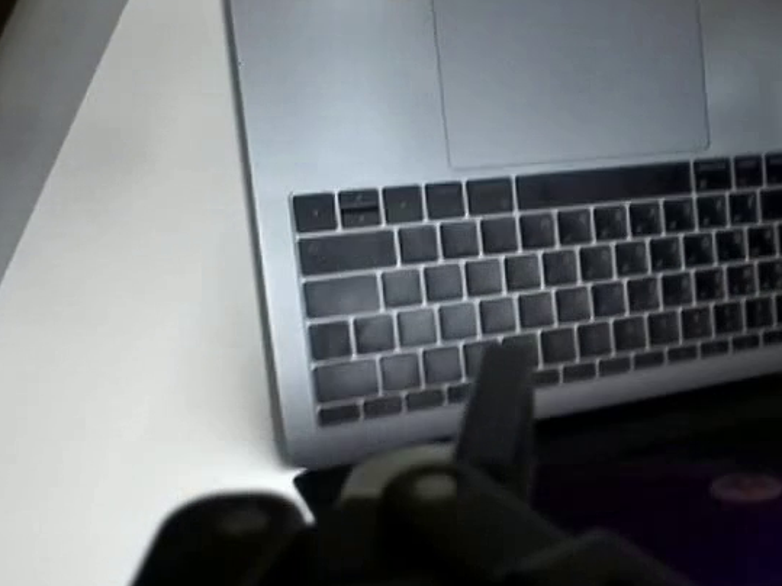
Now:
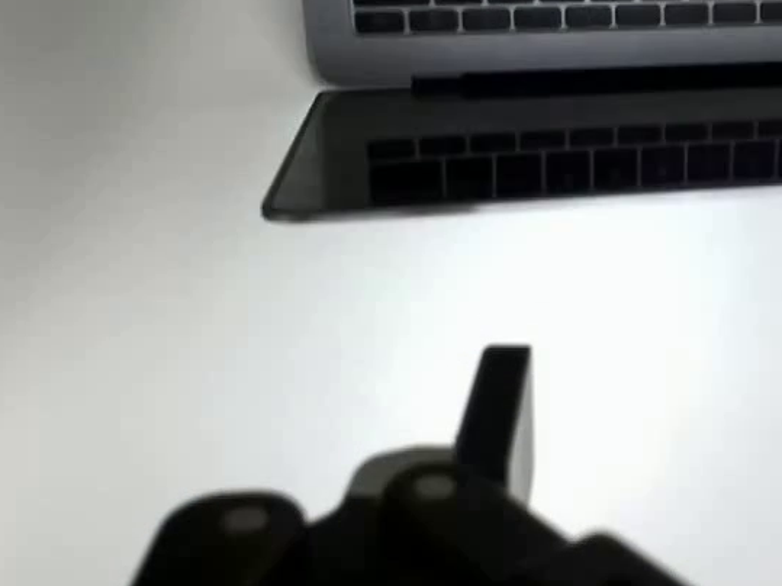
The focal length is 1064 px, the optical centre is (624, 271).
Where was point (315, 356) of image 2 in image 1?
out of view
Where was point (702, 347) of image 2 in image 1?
out of view
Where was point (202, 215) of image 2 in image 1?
out of view
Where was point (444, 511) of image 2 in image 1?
on the gripper
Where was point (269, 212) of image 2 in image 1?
out of view
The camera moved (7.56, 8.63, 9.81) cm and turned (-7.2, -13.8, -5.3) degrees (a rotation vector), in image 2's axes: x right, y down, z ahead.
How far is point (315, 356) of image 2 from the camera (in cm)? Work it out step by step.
In image 1: out of view, so can't triangulate
Estimated depth ≈ 41.1 cm
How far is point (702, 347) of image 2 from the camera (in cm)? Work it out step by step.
In image 1: out of view, so can't triangulate
Estimated depth ≈ 44.5 cm
